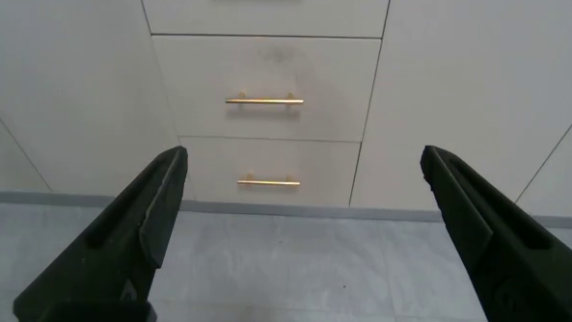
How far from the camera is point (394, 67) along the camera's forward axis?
584 mm

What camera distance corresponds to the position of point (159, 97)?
638 mm

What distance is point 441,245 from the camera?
85.5cm

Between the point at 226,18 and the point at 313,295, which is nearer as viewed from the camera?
the point at 226,18

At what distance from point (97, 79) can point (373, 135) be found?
1.908 feet

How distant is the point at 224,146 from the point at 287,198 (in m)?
0.234

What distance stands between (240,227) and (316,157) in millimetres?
329

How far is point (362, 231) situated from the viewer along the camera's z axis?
34.81 inches

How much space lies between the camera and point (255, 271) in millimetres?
816

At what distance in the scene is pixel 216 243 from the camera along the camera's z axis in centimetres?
87.5

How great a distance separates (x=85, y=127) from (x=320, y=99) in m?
0.540

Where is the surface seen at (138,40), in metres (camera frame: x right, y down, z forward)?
(-0.263, -0.214, 0.558)

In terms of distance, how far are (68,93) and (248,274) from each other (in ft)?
1.924

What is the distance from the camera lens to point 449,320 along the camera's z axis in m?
0.726

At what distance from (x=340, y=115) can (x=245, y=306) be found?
1.656 feet

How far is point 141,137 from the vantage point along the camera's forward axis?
72.3cm

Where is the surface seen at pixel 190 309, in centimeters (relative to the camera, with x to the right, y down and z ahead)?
(-23.0, 35.9, 75.3)

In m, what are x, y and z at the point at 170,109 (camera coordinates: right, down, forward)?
(-0.243, -0.108, 0.659)

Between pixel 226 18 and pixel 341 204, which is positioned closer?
pixel 226 18

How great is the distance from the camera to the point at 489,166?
761 mm
